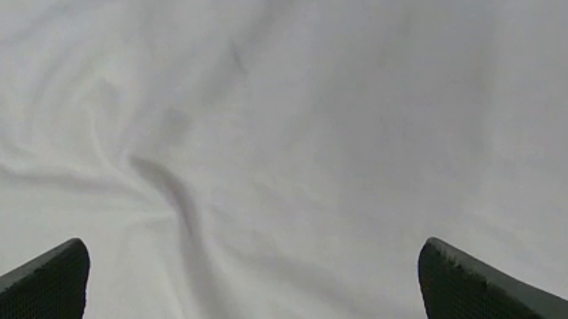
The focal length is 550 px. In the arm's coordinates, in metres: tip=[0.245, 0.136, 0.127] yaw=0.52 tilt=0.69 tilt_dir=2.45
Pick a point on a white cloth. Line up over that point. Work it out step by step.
White cloth: at (254, 67)
Going straight down, the gripper lands at: (326, 170)
Offset right in the picture ≈ -0.035 m
Offset up in the picture ≈ 0.046 m
Picture right, in the arm's axes = (cos(yaw), sin(yaw)) = (cos(0.52), sin(0.52)) = (0.868, 0.497)
Picture up, in the arm's axes = (-sin(yaw), cos(yaw)) = (-0.497, 0.868)
Move = offset right * picture right + offset up * picture up = -0.035 * (0.868, 0.497) + 0.046 * (-0.497, 0.868) = (-0.053, 0.023) m
Target = tip + move = (0.245, 0.136) + (-0.053, 0.023) = (0.192, 0.159) m
Distance to move = sqrt((-0.053)^2 + 0.023^2) = 0.058 m
Already lined up (within 0.02 m)? 0.058 >= 0.02, so no
